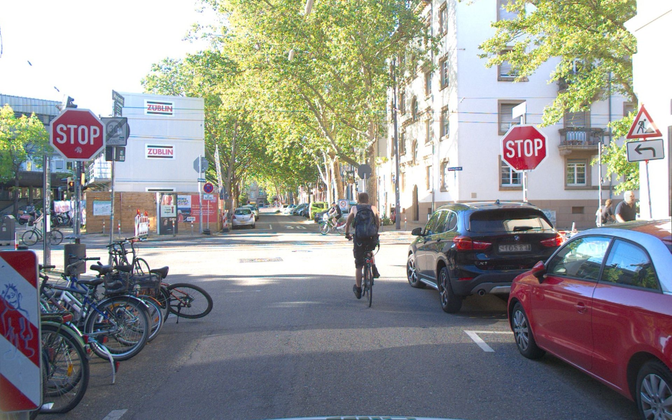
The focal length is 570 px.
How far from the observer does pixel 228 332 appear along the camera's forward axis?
737 centimetres

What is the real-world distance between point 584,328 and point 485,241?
3.34 m

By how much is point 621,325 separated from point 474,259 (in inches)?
157

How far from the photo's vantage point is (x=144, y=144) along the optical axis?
37.9 m

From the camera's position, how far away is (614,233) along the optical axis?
15.2 feet

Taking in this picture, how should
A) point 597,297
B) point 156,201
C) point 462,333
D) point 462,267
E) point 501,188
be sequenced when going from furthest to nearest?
point 156,201
point 501,188
point 462,267
point 462,333
point 597,297

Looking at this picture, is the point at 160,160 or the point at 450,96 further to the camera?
the point at 160,160

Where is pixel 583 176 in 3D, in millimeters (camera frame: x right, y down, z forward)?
(15203, -1807, 35498)

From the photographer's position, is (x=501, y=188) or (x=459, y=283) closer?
(x=459, y=283)

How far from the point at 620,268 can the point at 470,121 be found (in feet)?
100

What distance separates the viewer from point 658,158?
30.0ft

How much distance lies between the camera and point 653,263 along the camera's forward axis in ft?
13.5

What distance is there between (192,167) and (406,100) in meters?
17.7

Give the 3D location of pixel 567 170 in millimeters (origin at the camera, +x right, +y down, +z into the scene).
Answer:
(14003, -2131, 35006)

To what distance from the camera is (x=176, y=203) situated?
3376cm

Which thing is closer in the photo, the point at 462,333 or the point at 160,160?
the point at 462,333

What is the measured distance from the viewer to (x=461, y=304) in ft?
28.2

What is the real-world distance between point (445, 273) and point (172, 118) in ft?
109

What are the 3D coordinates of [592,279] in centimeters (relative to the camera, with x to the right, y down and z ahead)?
(213, 59, 479)

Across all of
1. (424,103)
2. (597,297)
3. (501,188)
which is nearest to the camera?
(597,297)

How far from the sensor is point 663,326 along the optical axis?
146 inches

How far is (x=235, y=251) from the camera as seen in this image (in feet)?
68.7

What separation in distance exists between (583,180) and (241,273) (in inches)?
1106
